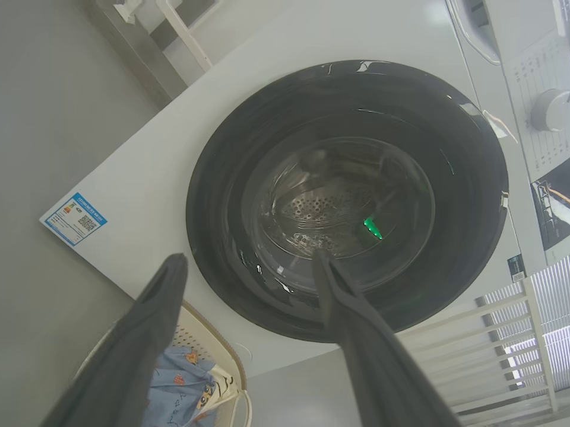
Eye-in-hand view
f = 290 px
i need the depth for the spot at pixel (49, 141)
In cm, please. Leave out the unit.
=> 63.0
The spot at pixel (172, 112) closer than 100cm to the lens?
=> Yes.
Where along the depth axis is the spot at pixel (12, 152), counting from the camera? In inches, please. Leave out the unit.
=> 21.0
